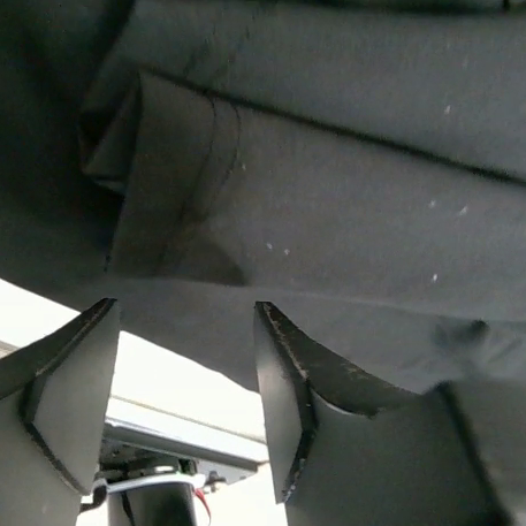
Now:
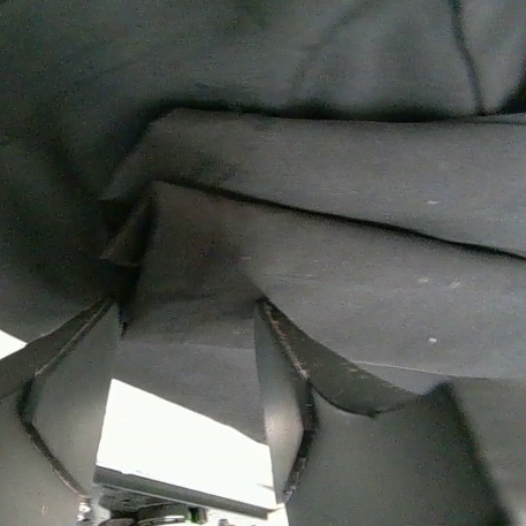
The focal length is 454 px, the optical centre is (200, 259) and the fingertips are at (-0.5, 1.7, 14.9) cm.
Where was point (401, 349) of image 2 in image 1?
[402, 286]
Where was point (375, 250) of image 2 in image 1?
[381, 167]
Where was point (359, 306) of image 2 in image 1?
[360, 236]
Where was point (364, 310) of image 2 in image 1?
[365, 240]
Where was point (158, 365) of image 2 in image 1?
[147, 305]
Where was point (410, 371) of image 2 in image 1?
[410, 313]
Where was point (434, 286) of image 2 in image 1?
[441, 212]
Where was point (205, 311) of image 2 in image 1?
[196, 238]
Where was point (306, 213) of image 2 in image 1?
[308, 122]
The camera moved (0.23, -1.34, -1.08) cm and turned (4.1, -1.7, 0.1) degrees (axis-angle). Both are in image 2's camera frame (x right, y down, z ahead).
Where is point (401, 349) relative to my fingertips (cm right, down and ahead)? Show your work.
Same point in image 1: (402, 286)
Lens distortion: small
With the camera's turn undone = (402, 286) rotated by (-4.1, 1.7, -0.1) degrees = (420, 319)
Parallax in y = 319 - 349 = -30 px
Pixels from centre = 319 - 259 = 60 px
Depth = (focal length * move down - pixels from centre * move ahead) / parallax = (454 * (-1.34) - 60 * (-1.08)) / (-30) = (-608.36 - (-64.8)) / (-30) = -543.56 / (-30) = 18.1 cm
Right of the camera = (x - centre x) * depth / focal length = (401 - 200) * 18.1 / 454 = 8.0 cm
Down from the camera = (y - centre y) * depth / focal length = (349 - 259) * 18.1 / 454 = 3.6 cm
From the fingertips = (right, down, depth) - fingertips = (8.0, 3.6, 18.1) - (-0.5, 1.7, 14.9) = (8.5, 1.9, 3.2) cm
Would the fingertips close on that exact spot? no
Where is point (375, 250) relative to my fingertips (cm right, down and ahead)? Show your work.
Same point in image 1: (381, 167)
Lens distortion: small
With the camera's turn undone = (381, 167) rotated by (-4.1, 1.7, -0.1) degrees = (394, 199)
Parallax in y = 199 - 250 = -51 px
Pixels from centre = 199 - 259 = -60 px
Depth = (focal length * move down - pixels from centre * move ahead) / parallax = (454 * (-1.34) - (-60) * (-1.08)) / (-51) = (-608.36 - 64.8) / (-51) = -673.16 / (-51) = 13.2 cm
Right of the camera = (x - centre x) * depth / focal length = (375 - 200) * 13.2 / 454 = 5.1 cm
Down from the camera = (y - centre y) * depth / focal length = (250 - 259) * 13.2 / 454 = -0.3 cm
From the fingertips = (right, down, depth) - fingertips = (5.1, -0.3, 13.2) - (-0.5, 1.7, 14.9) = (5.6, -2.0, -1.7) cm
Would the fingertips close on that exact spot? no
